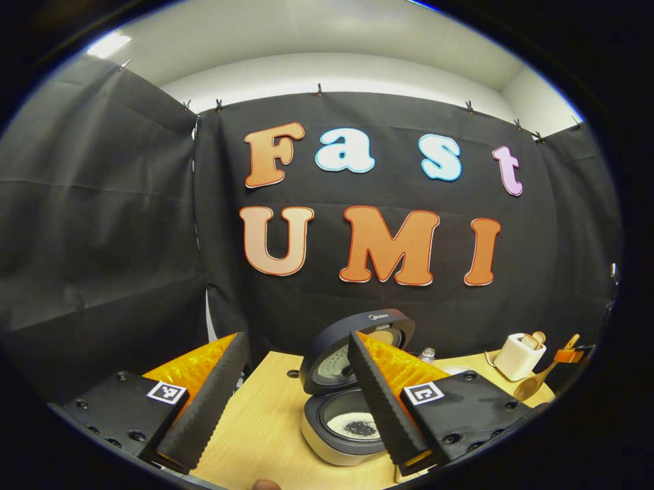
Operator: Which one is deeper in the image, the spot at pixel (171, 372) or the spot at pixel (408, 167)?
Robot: the spot at pixel (408, 167)
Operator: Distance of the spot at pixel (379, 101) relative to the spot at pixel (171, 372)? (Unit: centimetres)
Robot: 112 cm
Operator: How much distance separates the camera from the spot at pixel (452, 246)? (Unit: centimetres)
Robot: 76 cm
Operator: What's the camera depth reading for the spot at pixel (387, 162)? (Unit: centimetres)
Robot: 78 cm
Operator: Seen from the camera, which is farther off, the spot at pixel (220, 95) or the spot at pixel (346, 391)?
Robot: the spot at pixel (220, 95)
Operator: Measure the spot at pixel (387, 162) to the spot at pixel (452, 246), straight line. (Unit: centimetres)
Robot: 45 cm
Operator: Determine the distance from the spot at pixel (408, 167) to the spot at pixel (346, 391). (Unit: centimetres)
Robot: 85 cm
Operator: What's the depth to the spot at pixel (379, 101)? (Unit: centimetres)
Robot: 77 cm
